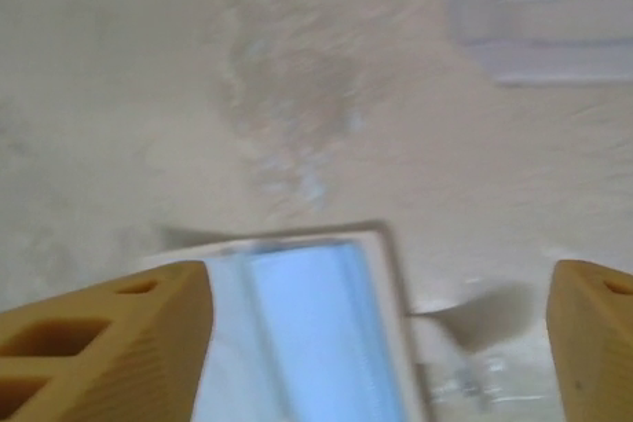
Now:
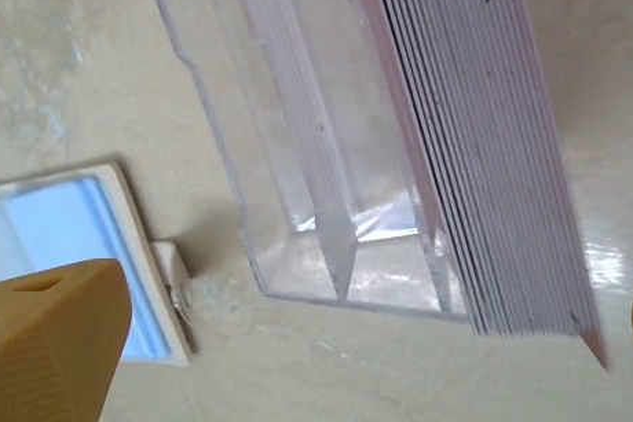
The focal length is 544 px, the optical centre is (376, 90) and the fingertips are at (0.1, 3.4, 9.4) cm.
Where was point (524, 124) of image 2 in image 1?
out of view
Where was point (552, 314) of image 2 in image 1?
out of view
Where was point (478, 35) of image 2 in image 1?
out of view
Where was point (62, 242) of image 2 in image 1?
[304, 307]
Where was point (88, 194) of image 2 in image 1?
[344, 260]
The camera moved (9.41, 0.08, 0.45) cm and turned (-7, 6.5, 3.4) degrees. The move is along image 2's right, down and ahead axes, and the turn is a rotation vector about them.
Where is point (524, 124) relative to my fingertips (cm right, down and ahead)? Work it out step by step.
Same point in image 1: out of view, so can't triangulate
Depth ~ 9.1 cm
Right of the camera = (x - centre x) * depth / focal length = (524 - 376) * 9.1 / 544 = 2.5 cm
Down from the camera = (y - centre y) * depth / focal length = (124 - 90) * 9.1 / 544 = 0.6 cm
From the fingertips = (right, down, depth) - fingertips = (2.5, 0.6, 9.1) - (0.1, 3.4, 9.4) = (2.4, -2.8, -0.3) cm
If I closed now, would that point be between the fingertips? no
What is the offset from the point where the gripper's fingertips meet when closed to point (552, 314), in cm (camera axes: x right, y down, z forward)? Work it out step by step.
Same point in image 1: out of view, so can't triangulate
Depth ~ 9.8 cm
Right of the camera = (x - centre x) * depth / focal length = (552 - 376) * 9.8 / 544 = 3.2 cm
Down from the camera = (y - centre y) * depth / focal length = (314 - 90) * 9.8 / 544 = 4.0 cm
From the fingertips = (right, down, depth) - fingertips = (3.2, 4.0, 9.8) - (0.1, 3.4, 9.4) = (3.1, 0.6, 0.4) cm
If I closed now, would that point be between the fingertips? maybe
